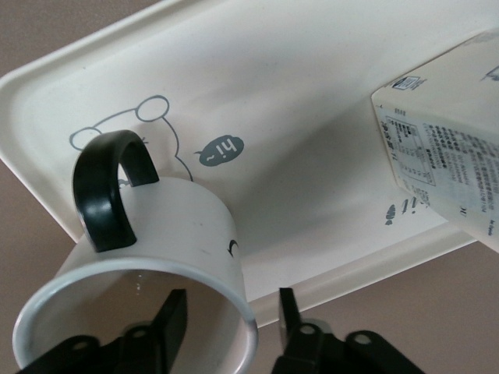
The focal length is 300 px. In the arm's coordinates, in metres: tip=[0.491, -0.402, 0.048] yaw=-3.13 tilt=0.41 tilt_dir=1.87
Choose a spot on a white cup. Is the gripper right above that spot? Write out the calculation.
White cup: pixel (168, 258)
Spot straight below the gripper: (232, 304)
Error right in the image ≈ -0.022 m
Error up in the image ≈ 0.058 m
Image right, in the arm's axes = (cos(yaw), sin(yaw)) = (cos(-3.13), sin(-3.13)) = (-1.000, -0.012)
Image up, in the arm's axes = (-sin(yaw), cos(yaw)) = (0.012, -1.000)
Move = error right · image right + error up · image up = -0.022 · (-1.000, -0.012) + 0.058 · (0.012, -1.000) = (0.023, -0.058) m
Goal = tip + move = (0.491, -0.402) + (0.023, -0.058) = (0.514, -0.460) m
Distance to move = √(0.023² + (-0.058)²) = 0.062 m
Lined up (within 0.02 m)? 0.062 ≥ 0.02, so no
